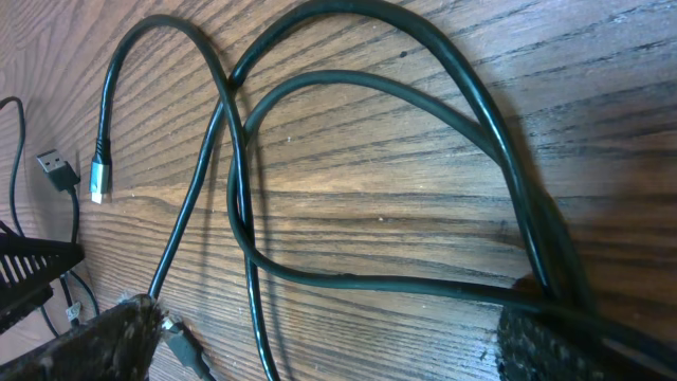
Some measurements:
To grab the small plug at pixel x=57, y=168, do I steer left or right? left
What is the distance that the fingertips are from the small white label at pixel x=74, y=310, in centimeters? 32.6 cm
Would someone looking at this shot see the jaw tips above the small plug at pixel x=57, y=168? no
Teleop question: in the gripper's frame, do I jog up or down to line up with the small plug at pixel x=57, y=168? down
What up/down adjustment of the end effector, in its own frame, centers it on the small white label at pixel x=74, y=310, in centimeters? 15.6 cm down
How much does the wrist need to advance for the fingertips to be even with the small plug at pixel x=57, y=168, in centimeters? 16.3 cm
